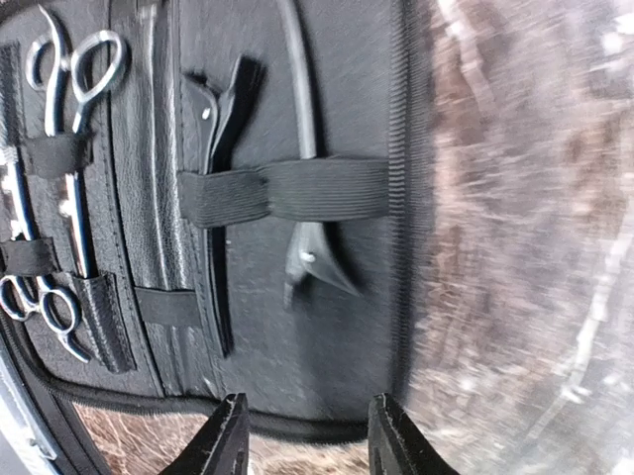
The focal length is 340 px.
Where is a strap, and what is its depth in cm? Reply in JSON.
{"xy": [333, 188], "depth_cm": 11.8}
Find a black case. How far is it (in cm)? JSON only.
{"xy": [311, 360], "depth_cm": 14.6}
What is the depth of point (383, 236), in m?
0.131
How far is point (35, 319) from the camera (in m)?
0.143
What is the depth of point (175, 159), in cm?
12.3
